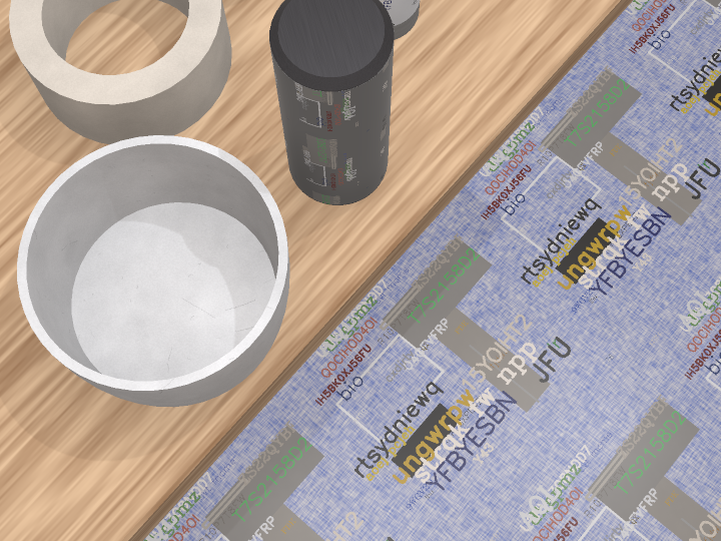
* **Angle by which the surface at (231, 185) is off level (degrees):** 86
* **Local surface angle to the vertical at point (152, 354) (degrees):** 90
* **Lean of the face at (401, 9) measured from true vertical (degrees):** 0
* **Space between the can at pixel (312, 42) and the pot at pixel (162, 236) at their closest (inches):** 1.0
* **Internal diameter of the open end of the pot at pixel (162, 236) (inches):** 4.6
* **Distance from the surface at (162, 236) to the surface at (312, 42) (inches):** 6.3
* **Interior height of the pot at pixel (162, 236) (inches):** 2.4
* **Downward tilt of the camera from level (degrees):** 71
